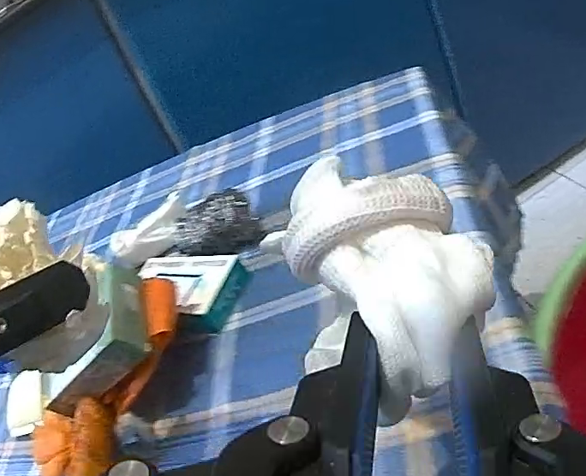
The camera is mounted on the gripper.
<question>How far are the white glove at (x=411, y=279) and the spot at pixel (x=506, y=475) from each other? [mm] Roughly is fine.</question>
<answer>roughly 49 mm</answer>
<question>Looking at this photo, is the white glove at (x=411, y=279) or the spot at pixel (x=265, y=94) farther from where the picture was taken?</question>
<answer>the spot at pixel (x=265, y=94)</answer>
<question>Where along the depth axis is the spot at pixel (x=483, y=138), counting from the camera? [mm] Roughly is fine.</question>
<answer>roughly 957 mm</answer>
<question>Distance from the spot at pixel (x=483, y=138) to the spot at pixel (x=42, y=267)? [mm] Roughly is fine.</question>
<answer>roughly 930 mm</answer>
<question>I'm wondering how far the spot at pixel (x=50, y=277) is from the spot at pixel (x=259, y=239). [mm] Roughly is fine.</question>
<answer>roughly 226 mm</answer>
